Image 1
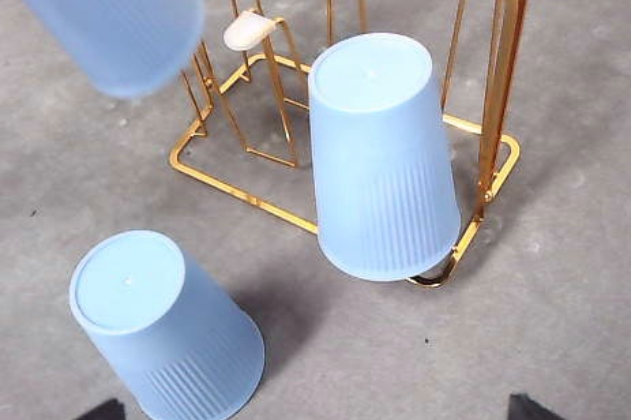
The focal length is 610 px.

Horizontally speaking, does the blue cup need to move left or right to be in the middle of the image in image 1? right
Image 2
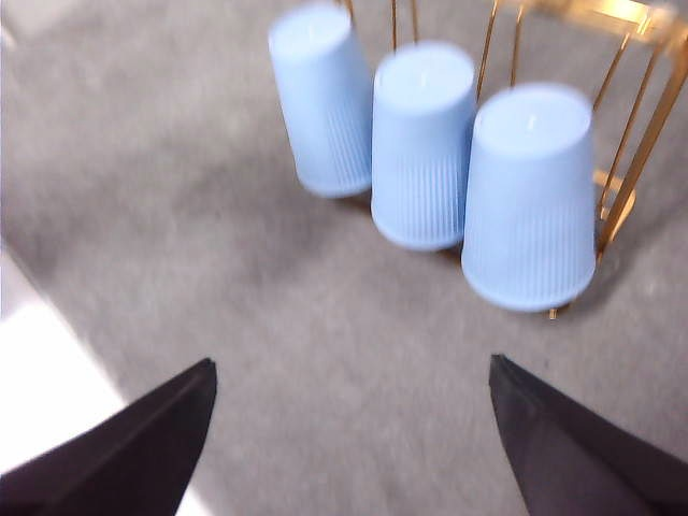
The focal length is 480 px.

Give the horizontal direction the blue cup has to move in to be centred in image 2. left
